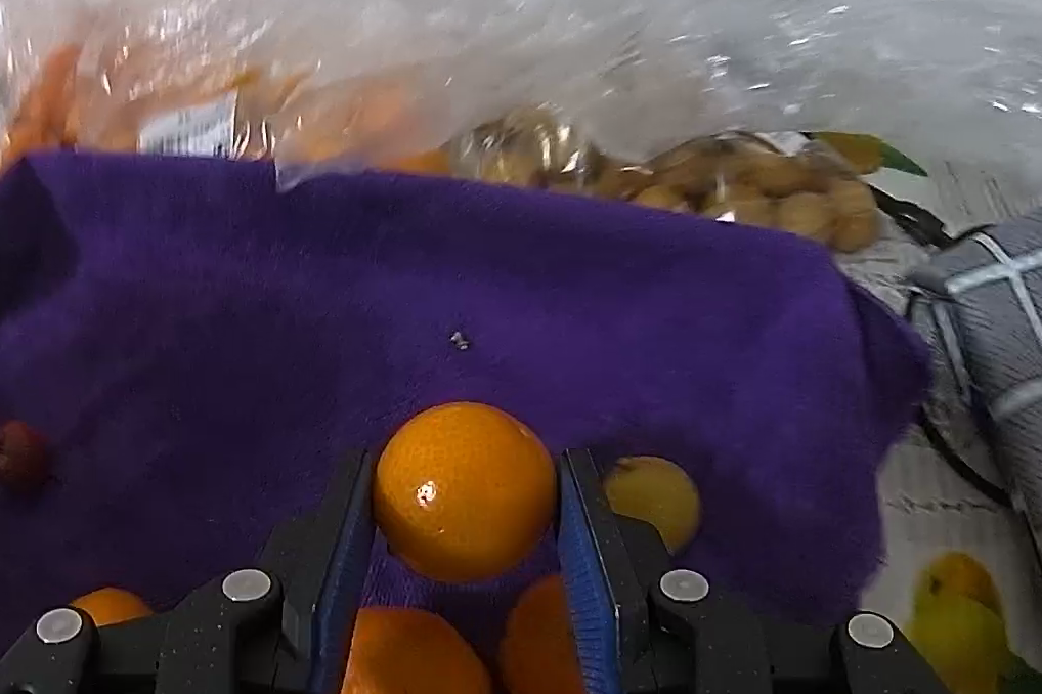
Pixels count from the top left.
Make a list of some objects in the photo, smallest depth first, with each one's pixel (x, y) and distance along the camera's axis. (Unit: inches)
1. small green-yellow fruit: [655, 490], 5.4 in
2. bag of nuts: [802, 186], 7.9 in

